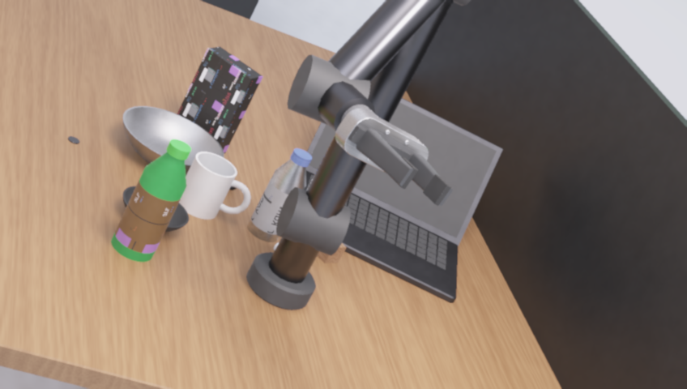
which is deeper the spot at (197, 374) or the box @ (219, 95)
the box @ (219, 95)
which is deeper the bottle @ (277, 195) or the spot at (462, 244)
the spot at (462, 244)
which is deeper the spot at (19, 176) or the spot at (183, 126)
the spot at (183, 126)
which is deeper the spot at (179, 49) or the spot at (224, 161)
the spot at (179, 49)
